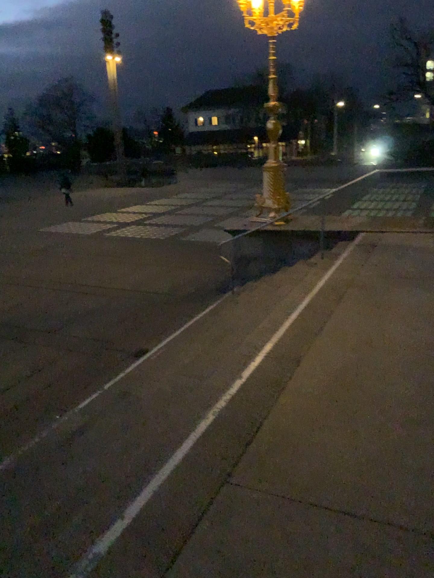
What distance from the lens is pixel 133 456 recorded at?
273cm

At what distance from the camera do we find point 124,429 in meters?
3.27

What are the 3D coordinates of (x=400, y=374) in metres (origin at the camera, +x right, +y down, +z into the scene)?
(1.17, 0.59, 3.06)

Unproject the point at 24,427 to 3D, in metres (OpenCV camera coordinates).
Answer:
(-1.86, 1.41, 4.70)

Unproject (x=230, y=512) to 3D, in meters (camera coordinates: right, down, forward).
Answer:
(0.06, 0.97, 2.04)

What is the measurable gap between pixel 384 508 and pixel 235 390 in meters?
1.19

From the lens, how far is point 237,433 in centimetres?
258

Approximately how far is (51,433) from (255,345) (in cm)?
188

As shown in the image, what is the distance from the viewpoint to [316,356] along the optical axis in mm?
3412

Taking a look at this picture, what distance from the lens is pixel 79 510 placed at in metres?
2.31

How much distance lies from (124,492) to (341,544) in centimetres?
103

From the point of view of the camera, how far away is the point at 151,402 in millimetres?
3586

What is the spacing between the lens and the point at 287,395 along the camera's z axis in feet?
9.63

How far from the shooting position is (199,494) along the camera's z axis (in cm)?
215

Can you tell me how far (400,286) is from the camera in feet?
15.3

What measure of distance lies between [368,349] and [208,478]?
1695mm

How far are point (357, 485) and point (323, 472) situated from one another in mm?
164
